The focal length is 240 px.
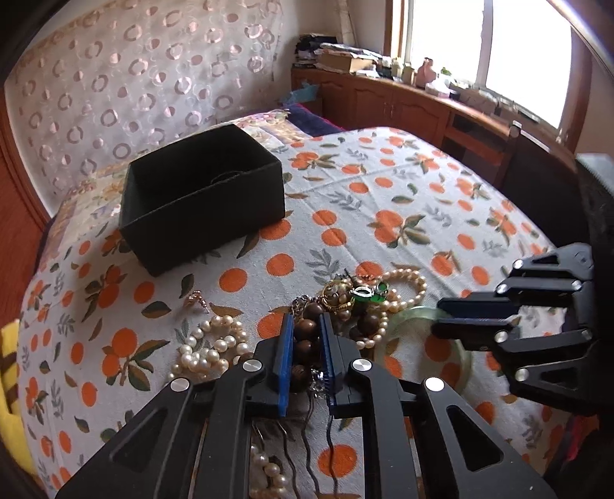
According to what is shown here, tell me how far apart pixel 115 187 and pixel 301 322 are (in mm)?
1126

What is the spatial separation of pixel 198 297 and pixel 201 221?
5.4 centimetres

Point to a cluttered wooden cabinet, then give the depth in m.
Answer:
[384,104], 1.177 m

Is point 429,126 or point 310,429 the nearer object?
point 310,429

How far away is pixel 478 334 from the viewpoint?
0.109 meters

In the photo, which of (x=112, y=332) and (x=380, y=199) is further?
(x=380, y=199)

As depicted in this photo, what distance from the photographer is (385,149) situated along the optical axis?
0.302 meters

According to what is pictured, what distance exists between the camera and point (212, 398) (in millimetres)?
64

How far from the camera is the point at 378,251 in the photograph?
0.183 m

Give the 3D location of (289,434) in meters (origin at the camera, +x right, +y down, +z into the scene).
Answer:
(-0.009, 0.094, 0.103)

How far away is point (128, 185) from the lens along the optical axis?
6.37 inches

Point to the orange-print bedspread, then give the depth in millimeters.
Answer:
(403, 200), 227 millimeters

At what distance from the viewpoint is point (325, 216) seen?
0.207 meters

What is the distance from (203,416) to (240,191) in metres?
0.140

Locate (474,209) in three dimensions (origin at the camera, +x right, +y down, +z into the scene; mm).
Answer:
(201, -62, 226)

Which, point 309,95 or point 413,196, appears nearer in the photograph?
point 413,196

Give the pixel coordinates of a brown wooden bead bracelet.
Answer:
[305,344]

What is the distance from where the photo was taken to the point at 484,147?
2.633 ft

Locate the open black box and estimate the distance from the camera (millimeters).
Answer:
(203, 215), 154 millimeters

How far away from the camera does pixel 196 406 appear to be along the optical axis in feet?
0.202

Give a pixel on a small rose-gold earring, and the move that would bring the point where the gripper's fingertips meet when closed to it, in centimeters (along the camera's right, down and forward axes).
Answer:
(196, 299), offset (-7.7, -0.8, 2.0)

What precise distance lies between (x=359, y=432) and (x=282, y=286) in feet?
0.355
